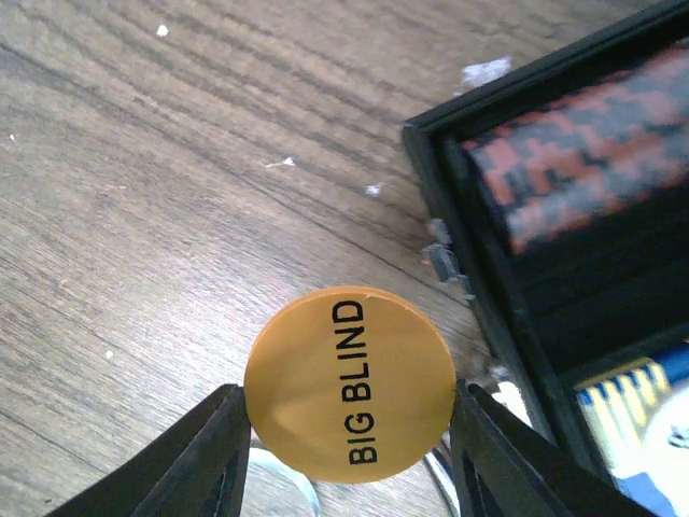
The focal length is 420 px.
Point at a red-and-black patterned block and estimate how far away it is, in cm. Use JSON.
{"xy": [581, 162], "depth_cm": 11.2}
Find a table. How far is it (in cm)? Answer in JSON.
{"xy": [163, 194], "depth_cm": 16.4}
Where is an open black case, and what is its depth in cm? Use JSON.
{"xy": [488, 316], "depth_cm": 13.1}
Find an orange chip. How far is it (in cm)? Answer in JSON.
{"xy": [348, 396], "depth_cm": 9.1}
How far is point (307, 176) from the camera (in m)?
0.161
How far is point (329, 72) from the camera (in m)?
0.156
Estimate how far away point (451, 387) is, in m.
0.091
